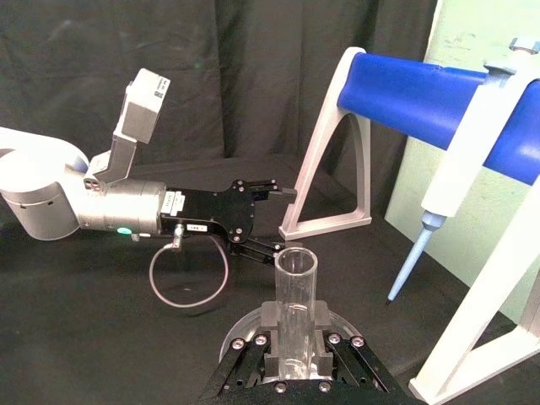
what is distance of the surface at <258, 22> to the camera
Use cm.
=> That's 68.7 cm.
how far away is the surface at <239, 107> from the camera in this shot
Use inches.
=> Around 30.3 in.
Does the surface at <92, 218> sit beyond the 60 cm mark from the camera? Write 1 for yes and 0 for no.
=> 0
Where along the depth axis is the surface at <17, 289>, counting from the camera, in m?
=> 0.394 m from the camera.
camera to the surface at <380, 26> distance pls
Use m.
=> Approximately 0.742 m.
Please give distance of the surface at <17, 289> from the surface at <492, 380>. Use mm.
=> Approximately 533 mm.
